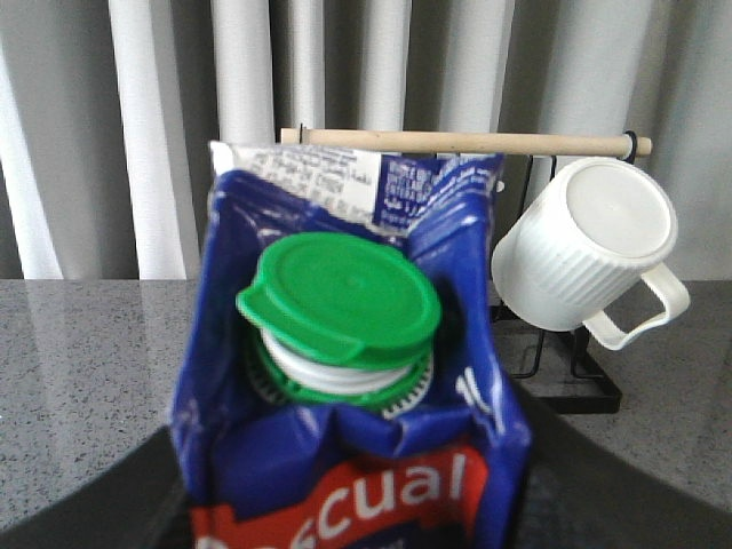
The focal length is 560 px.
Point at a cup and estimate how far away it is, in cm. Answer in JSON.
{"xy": [598, 231], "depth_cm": 31.7}
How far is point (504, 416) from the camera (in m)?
0.079
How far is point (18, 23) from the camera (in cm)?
44.7
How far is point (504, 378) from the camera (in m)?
0.082
